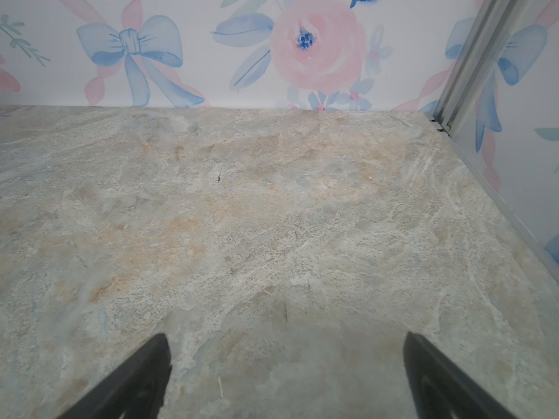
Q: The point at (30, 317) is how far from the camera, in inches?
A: 7.3 in
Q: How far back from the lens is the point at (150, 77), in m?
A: 0.394 m
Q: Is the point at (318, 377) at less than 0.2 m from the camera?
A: yep
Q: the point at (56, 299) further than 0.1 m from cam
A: yep
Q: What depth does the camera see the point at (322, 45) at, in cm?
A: 36.3 cm
